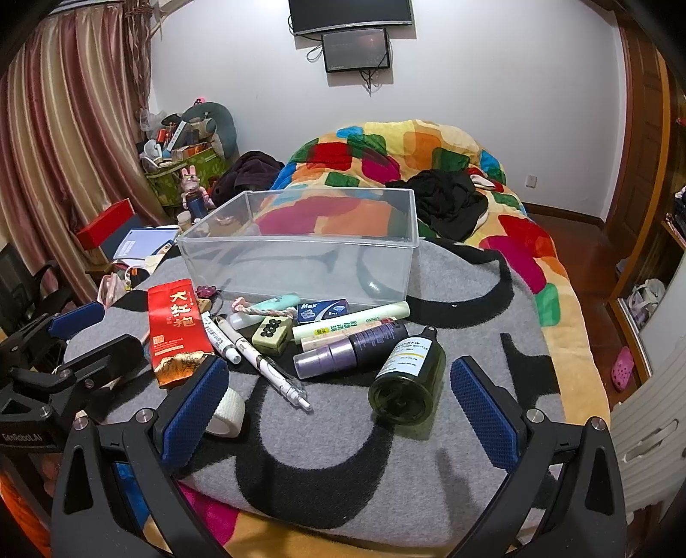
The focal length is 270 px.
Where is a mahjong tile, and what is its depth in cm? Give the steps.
Position in the image: (270, 332)
Opposite edges: (259, 326), (288, 342)
Size in pixels = √((288 − 259)² + (342 − 326)²) = 33 px
Real size ≈ 2.9 cm
Distance = focal length × real size ÷ size in pixels = 270 × 2.9 ÷ 33 = 23.7 cm
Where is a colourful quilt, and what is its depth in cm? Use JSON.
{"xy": [428, 154], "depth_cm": 80.1}
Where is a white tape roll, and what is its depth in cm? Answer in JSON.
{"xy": [227, 412], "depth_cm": 14.4}
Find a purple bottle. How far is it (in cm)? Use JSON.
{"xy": [351, 350], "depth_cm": 18.9}
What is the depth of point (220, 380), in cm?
9.7
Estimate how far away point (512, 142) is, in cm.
133.1
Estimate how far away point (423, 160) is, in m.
0.813
